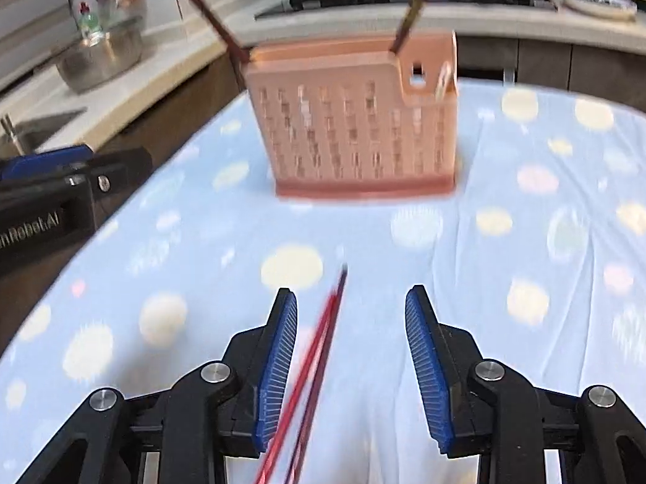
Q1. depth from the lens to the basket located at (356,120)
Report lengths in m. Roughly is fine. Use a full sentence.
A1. The estimated depth of the basket located at (356,120) from the camera is 0.32 m.

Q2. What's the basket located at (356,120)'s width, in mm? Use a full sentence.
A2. The width of the basket located at (356,120) is 176 mm.

